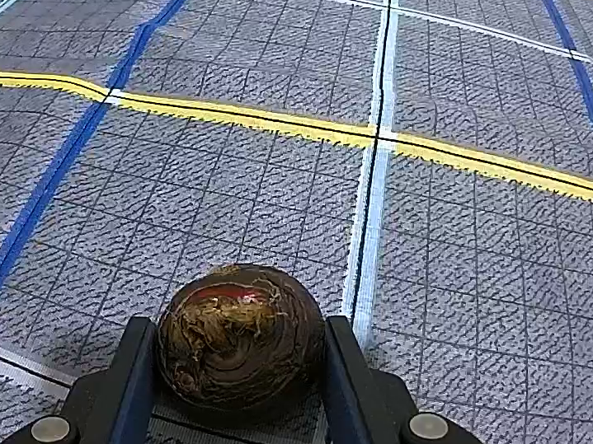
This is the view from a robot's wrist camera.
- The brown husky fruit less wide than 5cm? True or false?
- True.
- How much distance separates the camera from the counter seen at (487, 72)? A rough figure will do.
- Somewhere near 20cm.
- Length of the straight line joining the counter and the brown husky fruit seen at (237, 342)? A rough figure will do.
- About 18cm.
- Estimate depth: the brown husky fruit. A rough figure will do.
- I'd estimate 10cm.
